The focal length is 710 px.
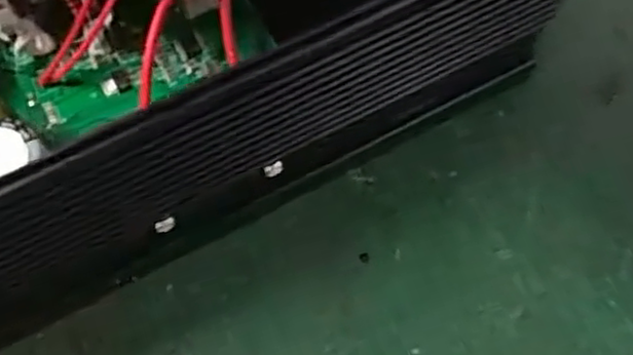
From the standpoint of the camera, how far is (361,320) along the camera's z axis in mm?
169

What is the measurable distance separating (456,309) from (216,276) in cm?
5.6

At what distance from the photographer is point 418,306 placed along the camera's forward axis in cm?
17.0

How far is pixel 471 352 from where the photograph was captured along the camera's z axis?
16.6cm

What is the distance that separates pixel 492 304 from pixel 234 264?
60 millimetres

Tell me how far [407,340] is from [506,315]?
0.075 ft

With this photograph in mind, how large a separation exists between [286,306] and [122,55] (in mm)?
77

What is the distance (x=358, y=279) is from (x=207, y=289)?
36mm

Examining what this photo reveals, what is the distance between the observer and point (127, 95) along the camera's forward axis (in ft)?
0.587

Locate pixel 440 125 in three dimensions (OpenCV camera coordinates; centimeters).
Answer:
(3.0, -1.3, 17.8)

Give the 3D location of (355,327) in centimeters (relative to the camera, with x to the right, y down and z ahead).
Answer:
(0.8, 3.3, 16.8)

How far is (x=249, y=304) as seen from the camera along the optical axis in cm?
17.0

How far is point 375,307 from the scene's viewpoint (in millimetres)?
169

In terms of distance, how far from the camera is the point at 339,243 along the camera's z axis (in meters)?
0.174

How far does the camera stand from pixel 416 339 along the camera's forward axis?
16.6 centimetres

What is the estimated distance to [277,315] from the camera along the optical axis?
16.9 centimetres

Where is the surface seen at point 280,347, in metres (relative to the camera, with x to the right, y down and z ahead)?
(-0.009, 0.038, 0.166)
